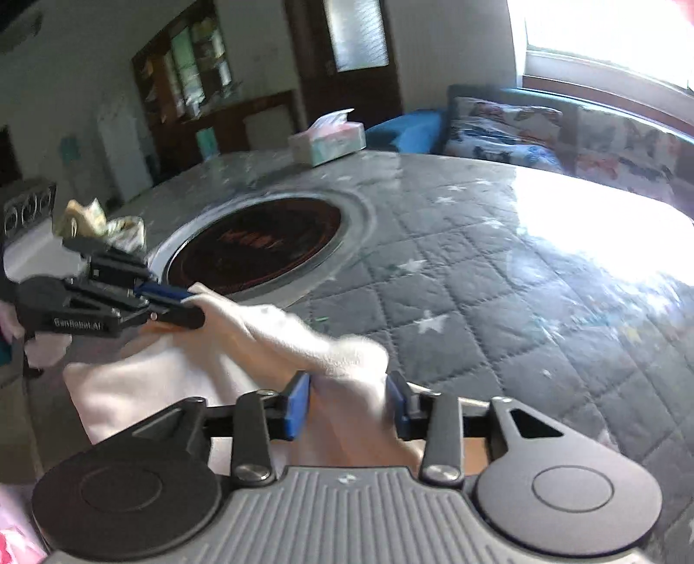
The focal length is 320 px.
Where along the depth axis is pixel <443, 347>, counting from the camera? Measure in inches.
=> It's roughly 8.1 in from the lens.
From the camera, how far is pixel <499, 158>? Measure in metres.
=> Roughly 1.296 m.
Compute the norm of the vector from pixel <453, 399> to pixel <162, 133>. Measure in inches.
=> About 189.8 in, straight-line.
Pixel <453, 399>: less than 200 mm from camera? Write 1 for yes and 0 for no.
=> 1
